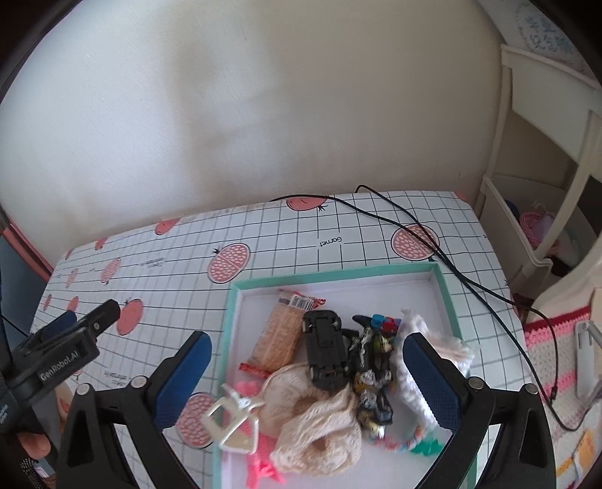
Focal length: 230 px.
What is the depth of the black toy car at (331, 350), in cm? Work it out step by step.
Physical size: about 3.4 cm
Edge pixels: (306, 354), (346, 348)
Apparent size = sqrt((346 - 306)^2 + (354 - 348)^2) = 40 px
Distance from the camera = focal length * physical size / apparent size = 230 * 3.4 / 40 = 19.6 cm
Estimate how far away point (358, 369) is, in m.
0.168
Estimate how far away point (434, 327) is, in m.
0.207
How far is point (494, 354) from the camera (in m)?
0.172
